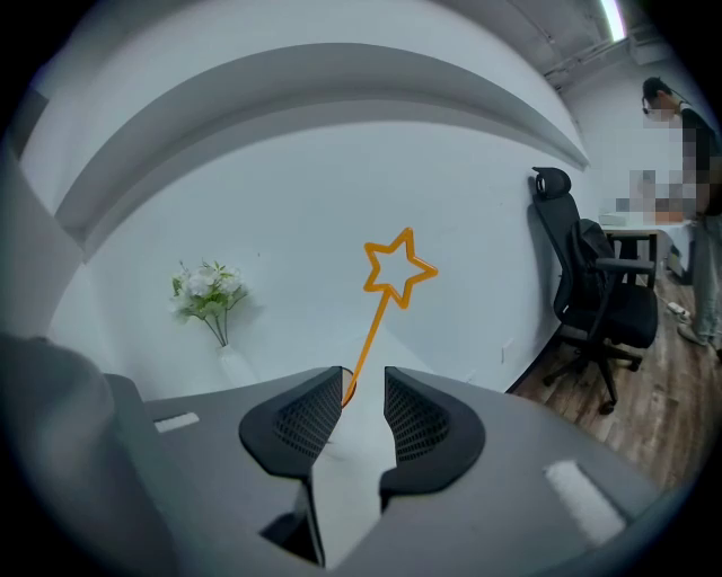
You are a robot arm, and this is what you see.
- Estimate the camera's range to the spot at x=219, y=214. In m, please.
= 0.316
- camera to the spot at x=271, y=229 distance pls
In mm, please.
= 354
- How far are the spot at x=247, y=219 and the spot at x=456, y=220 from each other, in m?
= 0.581
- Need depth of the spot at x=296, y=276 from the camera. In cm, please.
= 38.1
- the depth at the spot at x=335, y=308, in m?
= 0.413
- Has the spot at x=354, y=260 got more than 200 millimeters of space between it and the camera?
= Yep.
